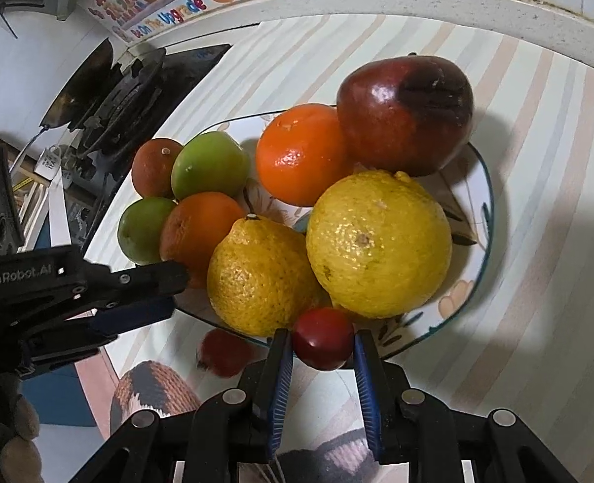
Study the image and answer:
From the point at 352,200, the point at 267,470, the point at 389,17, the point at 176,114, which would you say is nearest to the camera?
the point at 352,200

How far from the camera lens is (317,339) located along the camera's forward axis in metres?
0.115

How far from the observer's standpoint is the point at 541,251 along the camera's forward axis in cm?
12.6

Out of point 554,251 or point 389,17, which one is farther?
point 389,17

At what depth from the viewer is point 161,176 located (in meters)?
0.223

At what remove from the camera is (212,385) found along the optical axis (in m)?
0.192

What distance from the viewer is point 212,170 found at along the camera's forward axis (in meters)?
0.203

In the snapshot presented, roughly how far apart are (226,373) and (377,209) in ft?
0.502

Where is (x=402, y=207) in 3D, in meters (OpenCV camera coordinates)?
(0.038, -0.013, 0.105)

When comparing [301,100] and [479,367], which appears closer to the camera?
[479,367]

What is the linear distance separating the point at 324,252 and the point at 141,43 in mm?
1016

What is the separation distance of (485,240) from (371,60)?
209 mm

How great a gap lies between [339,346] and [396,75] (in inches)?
4.33

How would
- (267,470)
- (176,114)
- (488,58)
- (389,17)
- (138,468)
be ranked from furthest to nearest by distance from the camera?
(176,114) > (389,17) > (488,58) > (267,470) > (138,468)

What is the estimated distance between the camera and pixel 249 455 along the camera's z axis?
6.0cm

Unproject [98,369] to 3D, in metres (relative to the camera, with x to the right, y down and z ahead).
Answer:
(-0.231, 0.140, 0.272)

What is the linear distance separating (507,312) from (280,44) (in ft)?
1.229

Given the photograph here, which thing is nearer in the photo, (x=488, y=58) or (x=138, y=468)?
(x=138, y=468)

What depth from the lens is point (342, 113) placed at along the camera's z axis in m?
0.132

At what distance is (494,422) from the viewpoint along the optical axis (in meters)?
0.054

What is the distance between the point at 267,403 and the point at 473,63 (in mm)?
271

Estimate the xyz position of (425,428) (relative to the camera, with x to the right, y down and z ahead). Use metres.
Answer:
(0.030, 0.044, 0.057)

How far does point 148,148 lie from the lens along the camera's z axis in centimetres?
22.2
